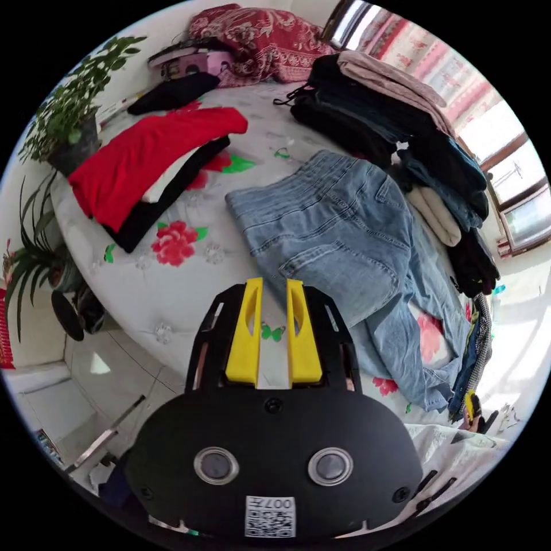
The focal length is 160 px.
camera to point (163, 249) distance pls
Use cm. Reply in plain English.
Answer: The distance from the camera to point (163, 249) comes out to 20.8 cm.
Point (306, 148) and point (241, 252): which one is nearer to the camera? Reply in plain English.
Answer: Looking at point (306, 148) and point (241, 252), the camera sits closer to point (241, 252).
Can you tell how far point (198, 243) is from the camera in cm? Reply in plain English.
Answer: Looking through the camera, point (198, 243) is about 22.5 cm away.
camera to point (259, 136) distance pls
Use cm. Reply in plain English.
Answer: The distance from the camera to point (259, 136) comes out to 29.9 cm.
